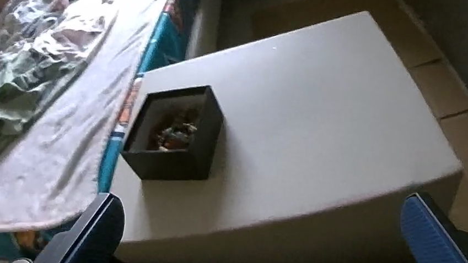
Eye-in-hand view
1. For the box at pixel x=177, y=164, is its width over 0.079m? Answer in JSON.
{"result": true}
